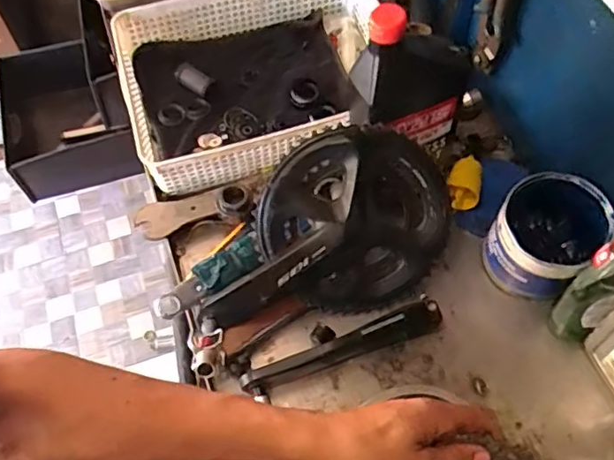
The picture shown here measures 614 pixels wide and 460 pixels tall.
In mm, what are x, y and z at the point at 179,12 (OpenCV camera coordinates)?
(-165, -280, 765)

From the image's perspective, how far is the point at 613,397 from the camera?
0.56 meters

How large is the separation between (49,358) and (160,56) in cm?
50.3

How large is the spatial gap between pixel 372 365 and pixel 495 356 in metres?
0.13

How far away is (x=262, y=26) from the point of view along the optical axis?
32.11 inches

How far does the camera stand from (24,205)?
5.688 feet

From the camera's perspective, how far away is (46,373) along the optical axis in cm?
37.9

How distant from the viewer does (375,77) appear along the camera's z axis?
20.84 inches

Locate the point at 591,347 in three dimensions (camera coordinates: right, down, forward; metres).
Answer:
(0.277, 0.115, 0.577)

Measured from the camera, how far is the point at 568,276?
1.818 ft

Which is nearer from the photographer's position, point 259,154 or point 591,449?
point 591,449

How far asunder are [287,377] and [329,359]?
0.05 metres

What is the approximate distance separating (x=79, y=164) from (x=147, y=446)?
2.898 ft

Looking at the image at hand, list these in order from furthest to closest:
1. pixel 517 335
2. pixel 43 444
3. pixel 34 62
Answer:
pixel 34 62 → pixel 517 335 → pixel 43 444

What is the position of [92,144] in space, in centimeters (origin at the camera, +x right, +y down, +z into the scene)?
(-41.7, -16.6, 113.3)

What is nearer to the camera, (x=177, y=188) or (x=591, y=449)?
(x=591, y=449)

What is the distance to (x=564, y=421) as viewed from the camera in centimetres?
55.8

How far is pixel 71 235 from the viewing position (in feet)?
5.50

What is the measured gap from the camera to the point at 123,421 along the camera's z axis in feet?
1.23

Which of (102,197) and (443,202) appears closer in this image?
(443,202)

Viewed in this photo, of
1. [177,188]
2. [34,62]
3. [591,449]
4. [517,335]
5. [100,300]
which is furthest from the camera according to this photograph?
[100,300]

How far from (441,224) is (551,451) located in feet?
0.77

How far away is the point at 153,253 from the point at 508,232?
47.36 inches
